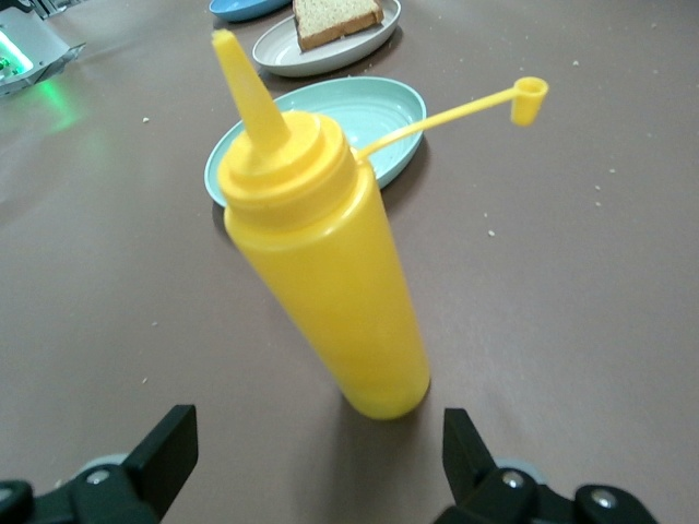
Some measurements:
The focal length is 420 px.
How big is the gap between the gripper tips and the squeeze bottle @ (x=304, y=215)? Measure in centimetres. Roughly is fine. Roughly 9 cm.
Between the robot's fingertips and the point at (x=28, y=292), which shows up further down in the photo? The robot's fingertips.
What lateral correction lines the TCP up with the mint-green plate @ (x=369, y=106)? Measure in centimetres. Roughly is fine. 3 cm to the right.
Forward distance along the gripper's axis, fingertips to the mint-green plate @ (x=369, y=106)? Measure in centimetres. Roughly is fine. Roughly 27 cm.
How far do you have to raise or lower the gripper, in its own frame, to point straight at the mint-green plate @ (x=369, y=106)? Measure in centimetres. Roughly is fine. 18 cm up.
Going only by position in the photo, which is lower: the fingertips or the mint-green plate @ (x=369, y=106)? The fingertips.
